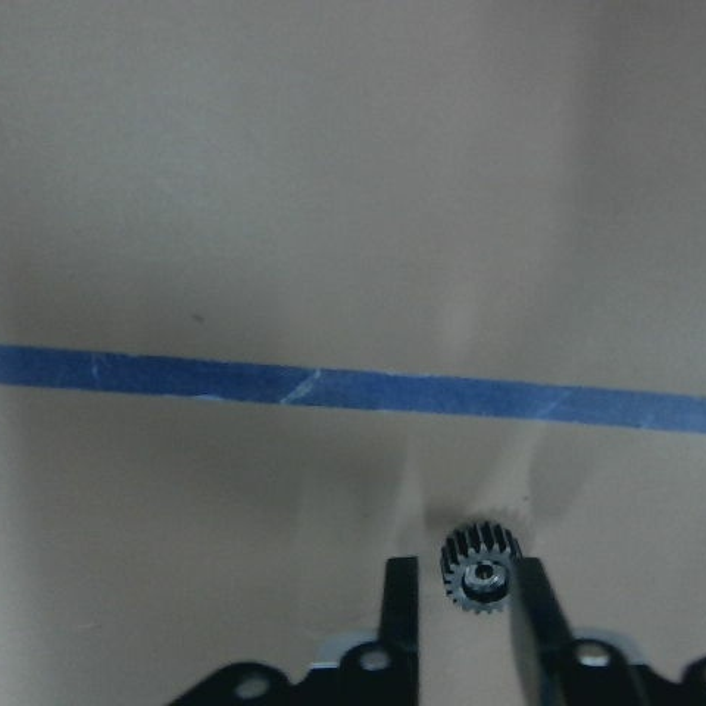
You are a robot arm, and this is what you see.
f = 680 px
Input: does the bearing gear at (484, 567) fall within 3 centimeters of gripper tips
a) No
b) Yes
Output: b) Yes
